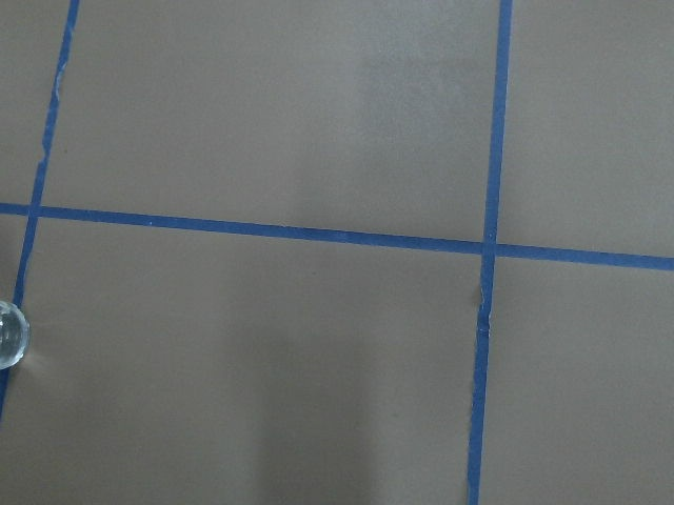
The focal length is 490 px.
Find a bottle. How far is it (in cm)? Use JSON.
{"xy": [15, 330], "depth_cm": 41.0}
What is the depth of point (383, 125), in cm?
41.6
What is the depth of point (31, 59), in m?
0.461
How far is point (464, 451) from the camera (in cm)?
37.7
